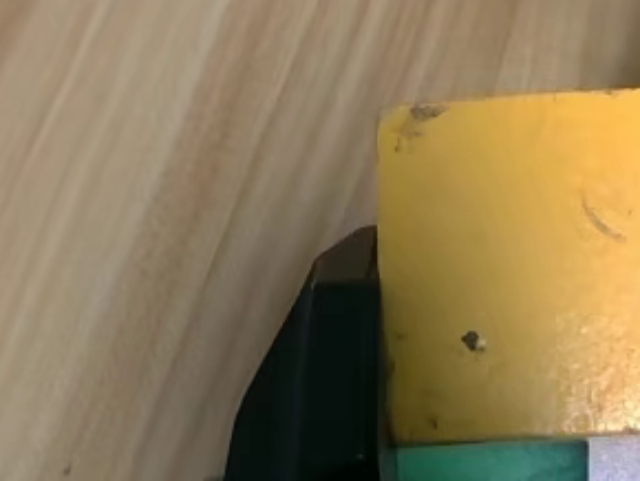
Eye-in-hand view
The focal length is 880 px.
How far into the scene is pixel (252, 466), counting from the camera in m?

0.084 meters.

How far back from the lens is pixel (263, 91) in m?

0.252 meters.

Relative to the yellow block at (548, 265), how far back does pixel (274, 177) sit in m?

0.142 meters.

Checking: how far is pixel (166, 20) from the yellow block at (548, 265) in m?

0.187 meters.

